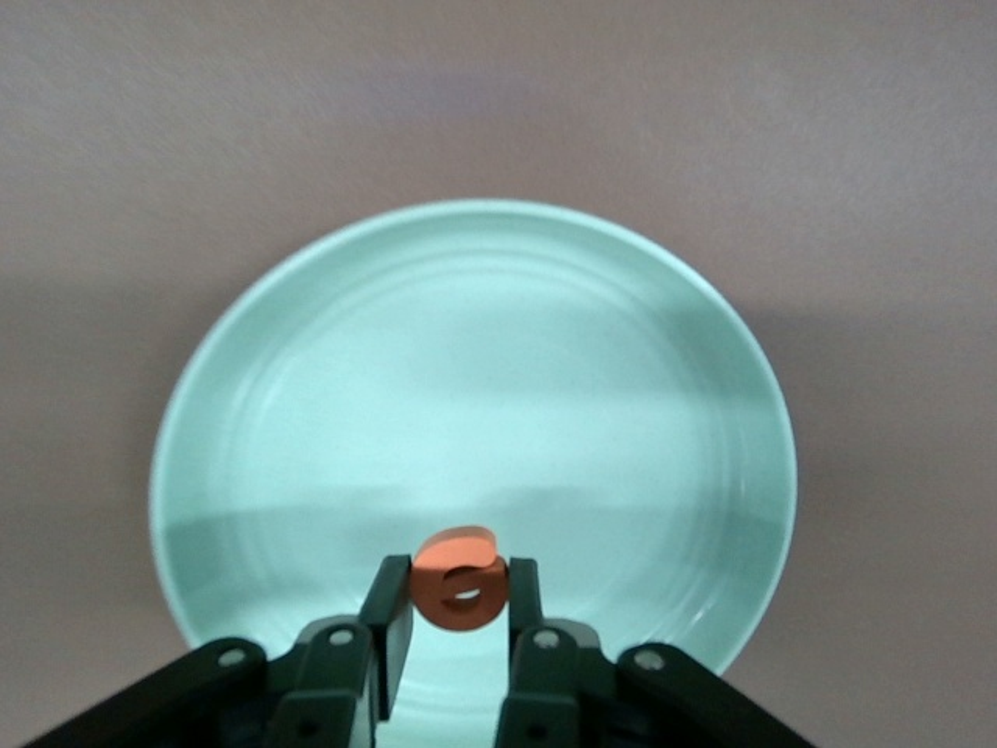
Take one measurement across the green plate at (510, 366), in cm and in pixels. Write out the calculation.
Actual size ~ 18.6 cm
Opposite edges: (165, 418), (792, 442)
Size in the image = sqrt((792 - 165)**2 + (442 - 418)**2) = 627 px
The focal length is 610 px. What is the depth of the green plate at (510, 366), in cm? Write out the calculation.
Depth = focal length * actual size / size in the image = 610 * 18.6 / 627 = 18.1 cm
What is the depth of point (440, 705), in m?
0.219
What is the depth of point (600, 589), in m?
0.218
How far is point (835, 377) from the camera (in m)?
0.212
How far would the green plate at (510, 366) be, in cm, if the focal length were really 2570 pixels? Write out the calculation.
Depth = focal length * actual size / size in the image = 2570 * 18.6 / 627 = 76.2 cm
